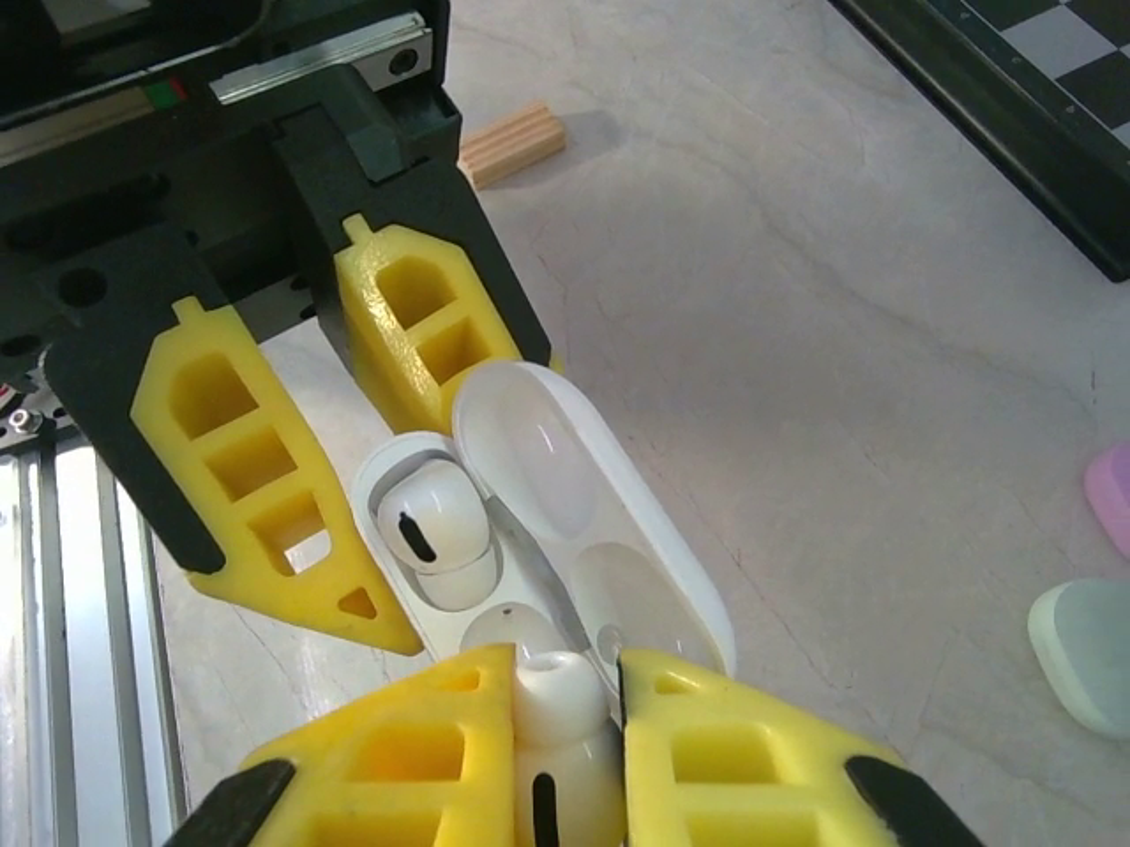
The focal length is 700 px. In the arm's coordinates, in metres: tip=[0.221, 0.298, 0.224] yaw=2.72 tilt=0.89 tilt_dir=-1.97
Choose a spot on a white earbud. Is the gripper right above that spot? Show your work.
White earbud: at (433, 524)
Where the gripper would land: (567, 687)
Offset right in the image ≈ -0.018 m
Offset up in the image ≈ 0.021 m
Image right, in the arm's axes = (cos(yaw), sin(yaw)) = (cos(2.72), sin(2.72)) = (-0.912, 0.409)
Image up, in the arm's axes = (-sin(yaw), cos(yaw)) = (-0.409, -0.912)
Move = offset right * image right + offset up * image up = -0.018 * (-0.912, 0.409) + 0.021 * (-0.409, -0.912) = (0.008, -0.027) m
New position = tip + move = (0.221, 0.298) + (0.008, -0.027) = (0.229, 0.271) m
Distance to move = sqrt(0.008^2 + (-0.027)^2) = 0.028 m
Lined up (within 0.02 m)? 0.028 >= 0.02, so no
